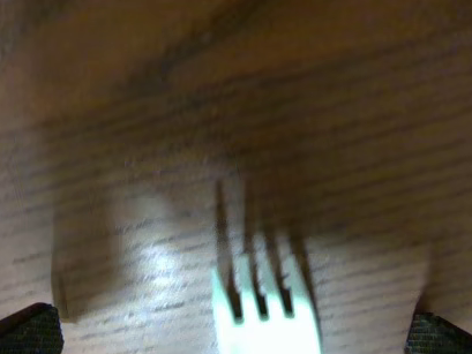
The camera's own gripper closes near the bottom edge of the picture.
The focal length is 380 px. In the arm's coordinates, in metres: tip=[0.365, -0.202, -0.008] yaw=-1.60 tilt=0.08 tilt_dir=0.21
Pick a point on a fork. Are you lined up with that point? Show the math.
Fork: pixel (270, 343)
Spot straight below the gripper: (231, 326)
Offset right in the picture ≈ 0.010 m
Offset up in the picture ≈ -0.005 m
Picture right, in the arm's axes = (cos(yaw), sin(yaw)) = (cos(-1.60), sin(-1.60)) = (-0.029, -1.000)
Picture up, in the arm's axes = (-sin(yaw), cos(yaw)) = (1.000, -0.029)
Move = offset right * picture right + offset up * picture up = 0.010 * (-0.029, -1.000) + (-0.005) * (1.000, -0.029) = (-0.005, -0.010) m
Goal = tip + move = (0.365, -0.202) + (-0.005, -0.010) = (0.360, -0.212) m
Distance to move = sqrt((-0.005)^2 + (-0.010)^2) = 0.011 m
Lined up (within 0.02 m)? 0.011 < 0.02, so yes
